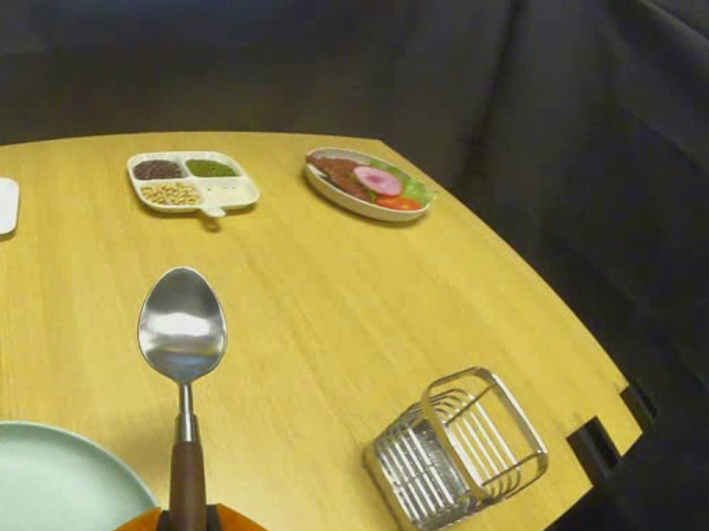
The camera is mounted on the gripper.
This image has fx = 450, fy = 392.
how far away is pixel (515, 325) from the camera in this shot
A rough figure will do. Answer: Along the camera's viewing axis, pixel (515, 325) is 58 cm out.
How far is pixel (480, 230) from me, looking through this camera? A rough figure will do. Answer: From the viewpoint of this photo, pixel (480, 230) is 82 cm away.
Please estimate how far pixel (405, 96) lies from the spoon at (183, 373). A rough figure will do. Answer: The estimated distance from the spoon at (183, 373) to pixel (405, 96) is 100 cm.
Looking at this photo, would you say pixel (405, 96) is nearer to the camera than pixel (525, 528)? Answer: No.
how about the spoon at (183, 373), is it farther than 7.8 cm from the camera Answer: Yes.
